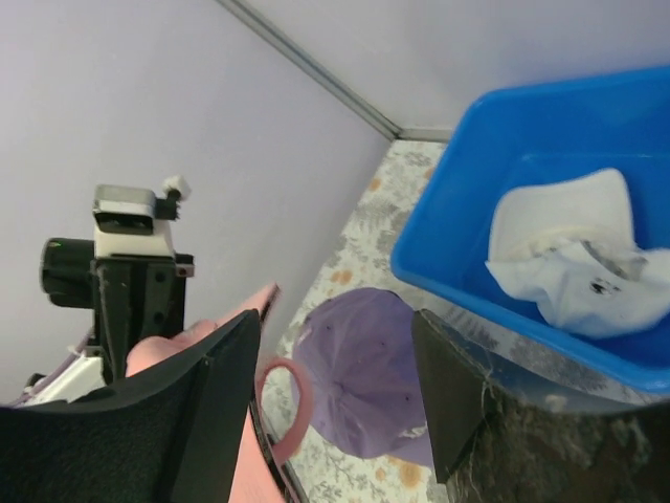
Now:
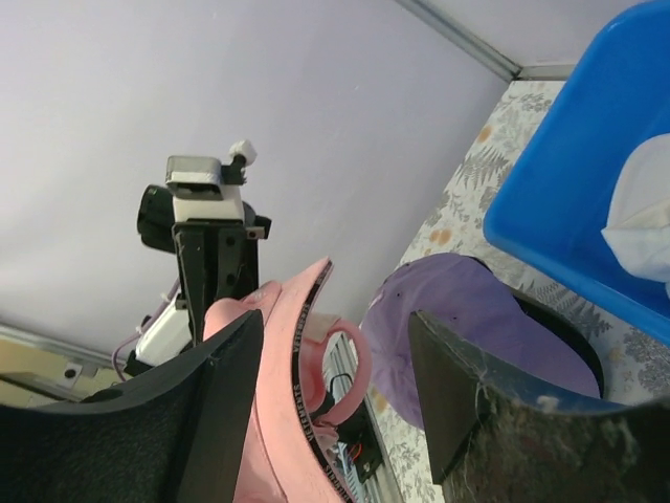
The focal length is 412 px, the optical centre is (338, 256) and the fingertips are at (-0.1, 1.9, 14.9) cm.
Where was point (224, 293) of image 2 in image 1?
[151, 332]
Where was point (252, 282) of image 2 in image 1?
[179, 323]
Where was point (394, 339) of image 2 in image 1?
[329, 369]
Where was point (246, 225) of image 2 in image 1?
[176, 262]
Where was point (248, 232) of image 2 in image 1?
[178, 269]
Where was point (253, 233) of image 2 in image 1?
[184, 270]
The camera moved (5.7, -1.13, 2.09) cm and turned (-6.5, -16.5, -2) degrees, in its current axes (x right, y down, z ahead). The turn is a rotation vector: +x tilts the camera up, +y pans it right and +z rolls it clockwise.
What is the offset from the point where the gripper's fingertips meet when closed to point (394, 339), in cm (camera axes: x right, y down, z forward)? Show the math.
Match in image 1: (329, 369)
Lens distortion: small
Corrected for the turn = (329, 369) rotated by (6.5, 16.5, 2) degrees = (446, 324)
Shift in x = 446 - 394 = 52 px
Pixels from centre = 446 - 338 = 108 px
Depth = (focal length * move right - pixels from centre * move ahead) / shift = (412 * 5.7 - 108 * 2.09) / 52 = (2348.4 - 225.72) / 52 = 2122.68 / 52 = 40.8 cm
Right of the camera = (x - centre x) * depth / focal length = (394 - 338) * 40.8 / 412 = 5.5 cm
Down from the camera = (y - centre y) * depth / focal length = (339 - 256) * 40.8 / 412 = 8.2 cm
From the fingertips = (right, down, depth) - fingertips = (5.5, 8.2, 40.8) - (-0.1, 1.9, 14.9) = (5.6, 6.3, 25.9) cm
Would the fingertips close on that exact spot? no
